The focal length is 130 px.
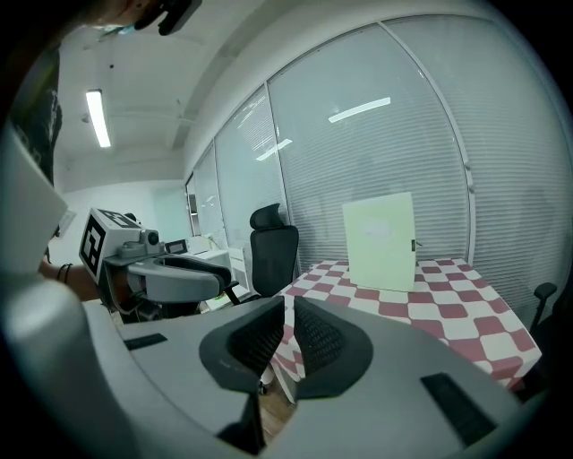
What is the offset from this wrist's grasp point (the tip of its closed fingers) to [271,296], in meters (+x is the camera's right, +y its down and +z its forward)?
(-0.113, 0.454, 0.839)

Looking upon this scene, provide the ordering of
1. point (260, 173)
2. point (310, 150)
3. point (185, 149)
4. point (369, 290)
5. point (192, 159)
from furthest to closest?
point (185, 149) → point (192, 159) → point (260, 173) → point (310, 150) → point (369, 290)

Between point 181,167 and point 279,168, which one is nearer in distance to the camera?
point 279,168

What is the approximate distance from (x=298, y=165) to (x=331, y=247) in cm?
60.5

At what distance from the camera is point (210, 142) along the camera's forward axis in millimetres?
1661

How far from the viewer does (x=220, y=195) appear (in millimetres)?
1614

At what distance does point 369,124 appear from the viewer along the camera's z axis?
56.8 centimetres

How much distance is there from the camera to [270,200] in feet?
3.549

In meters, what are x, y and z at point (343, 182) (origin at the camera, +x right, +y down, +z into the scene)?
(0.325, -0.270, 0.736)

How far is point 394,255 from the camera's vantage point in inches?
14.43

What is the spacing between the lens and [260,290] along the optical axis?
1027mm

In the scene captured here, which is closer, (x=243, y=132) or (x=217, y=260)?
(x=243, y=132)

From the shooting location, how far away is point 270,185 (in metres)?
1.059

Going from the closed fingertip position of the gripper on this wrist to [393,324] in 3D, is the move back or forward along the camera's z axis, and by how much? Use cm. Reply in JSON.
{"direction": "back", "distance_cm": 5.2}

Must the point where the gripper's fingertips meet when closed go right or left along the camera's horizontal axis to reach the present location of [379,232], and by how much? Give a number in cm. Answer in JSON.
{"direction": "right", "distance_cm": 30.8}

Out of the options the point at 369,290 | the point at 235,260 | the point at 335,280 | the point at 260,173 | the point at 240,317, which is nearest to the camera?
the point at 240,317

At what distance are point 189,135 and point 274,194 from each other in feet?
10.119

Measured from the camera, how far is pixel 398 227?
1.141 ft

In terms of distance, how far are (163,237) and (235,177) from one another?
2685mm

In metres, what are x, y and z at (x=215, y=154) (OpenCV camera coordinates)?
(-0.995, -1.016, 1.596)

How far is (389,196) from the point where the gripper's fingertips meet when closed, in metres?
0.433

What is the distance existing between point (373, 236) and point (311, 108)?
920 millimetres

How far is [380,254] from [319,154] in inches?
27.09

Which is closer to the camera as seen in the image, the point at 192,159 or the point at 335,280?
the point at 335,280

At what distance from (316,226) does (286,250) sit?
0.837 feet

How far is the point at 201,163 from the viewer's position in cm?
195.4

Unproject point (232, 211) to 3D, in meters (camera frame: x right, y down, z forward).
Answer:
(-0.634, -0.199, 1.478)
